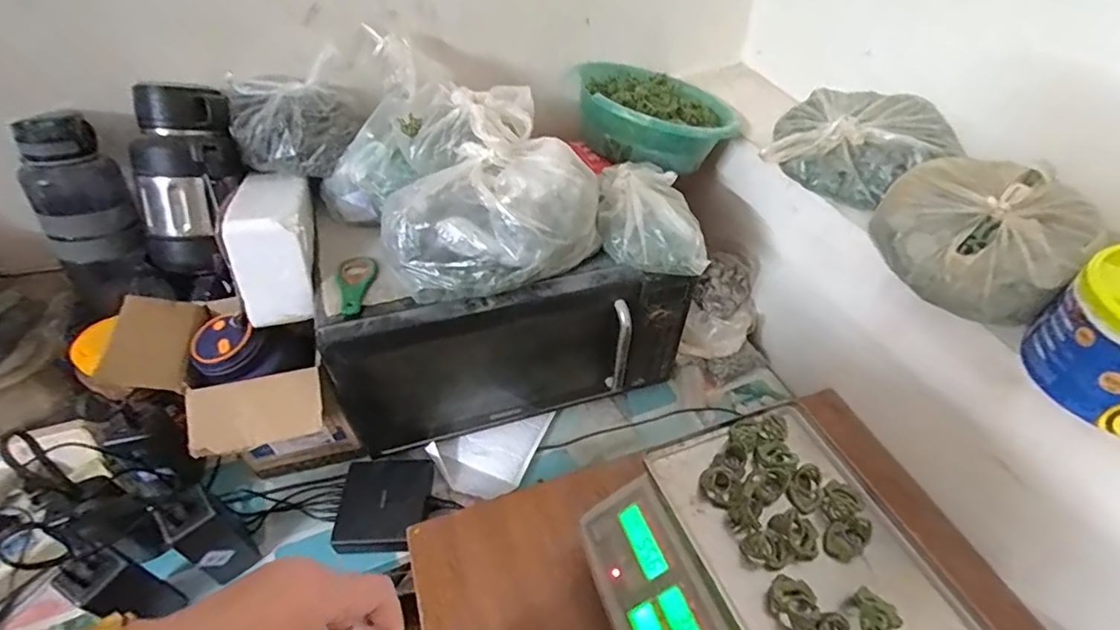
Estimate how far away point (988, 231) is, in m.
0.48
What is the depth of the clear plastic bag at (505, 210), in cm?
57.5
